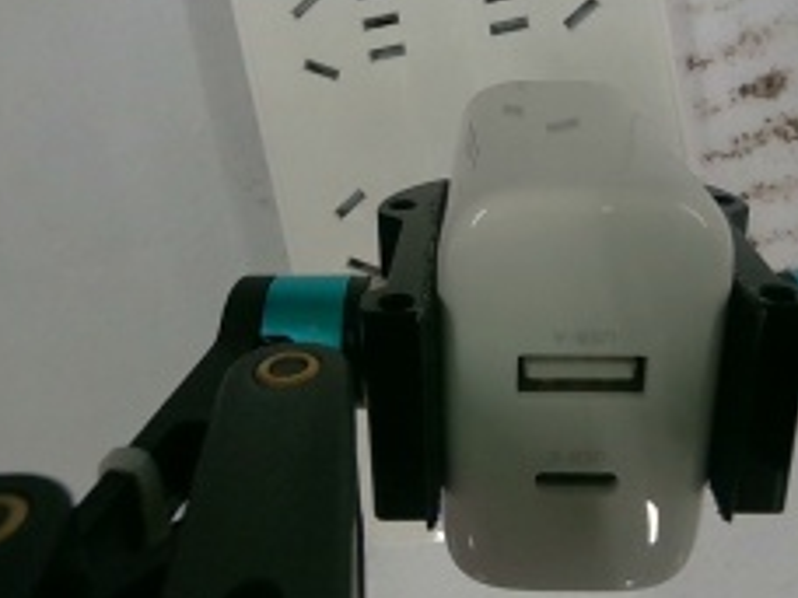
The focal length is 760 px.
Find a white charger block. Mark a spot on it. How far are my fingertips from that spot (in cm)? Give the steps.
Where the fingertips would meet: at (535, 242), depth: about 11.2 cm
White charger block: at (586, 236), depth: about 7.6 cm
Ahead = object depth - fingertip depth = 7.6 - 11.2 = -3.6 cm
Right of the fingertips: about 0.2 cm
Down from the fingertips: about -0.3 cm
Distance = sqrt(ahead^2 + right^2 + down^2) = sqrt((-3.6)^2 + 0.2^2 + (-0.3)^2) = 3.6 cm
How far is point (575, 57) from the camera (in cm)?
14.9
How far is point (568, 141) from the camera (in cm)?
9.0
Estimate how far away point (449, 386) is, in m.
0.083
